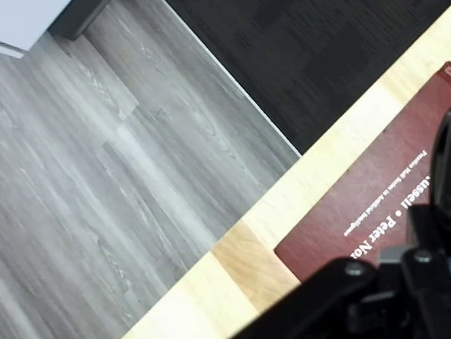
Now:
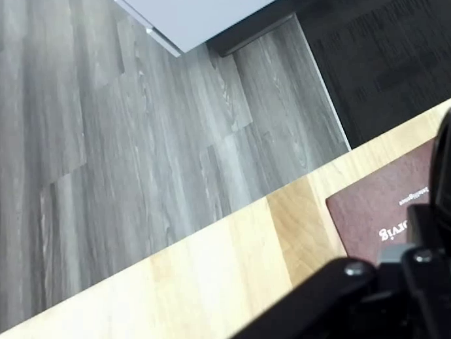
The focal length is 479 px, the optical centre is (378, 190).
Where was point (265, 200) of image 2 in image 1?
[211, 255]
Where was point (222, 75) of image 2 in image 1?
[82, 61]
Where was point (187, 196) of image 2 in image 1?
[103, 202]
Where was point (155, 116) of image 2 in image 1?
[28, 129]
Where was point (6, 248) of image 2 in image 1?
out of view
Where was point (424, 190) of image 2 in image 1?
[363, 216]
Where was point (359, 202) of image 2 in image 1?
[307, 244]
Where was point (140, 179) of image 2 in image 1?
[44, 201]
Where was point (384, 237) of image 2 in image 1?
hidden
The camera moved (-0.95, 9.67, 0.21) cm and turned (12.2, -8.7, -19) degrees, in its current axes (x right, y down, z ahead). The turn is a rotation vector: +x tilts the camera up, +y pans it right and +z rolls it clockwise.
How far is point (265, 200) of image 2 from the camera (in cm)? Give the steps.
In image 1: (211, 255)
Lens distortion: small
With the camera's turn undone = (211, 255) rotated by (-12.2, 8.7, 19) degrees = (255, 309)
Shift in y = 309 - 200 = 109 px
Pixels from centre = 309 - 190 = 119 px
Depth = (focal length * move down - pixels from centre * move ahead) / shift = (479 * 9.67 - 119 * 0.21) / 109 = (4631.93 - 24.99) / 109 = 4606.94 / 109 = 42.3 cm
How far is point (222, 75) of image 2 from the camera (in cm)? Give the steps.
In image 1: (82, 61)
Lens distortion: small
With the camera's turn undone = (82, 61) rotated by (-12.2, 8.7, 19) degrees = (219, 102)
Shift in y = 102 - 75 = 27 px
Pixels from centre = 102 - 190 = -88 px
Depth = (focal length * move down - pixels from centre * move ahead) / shift = (479 * 9.67 - (-88) * 0.21) / 27 = (4631.93 - (-18.48)) / 27 = 4650.41 / 27 = 172.2 cm
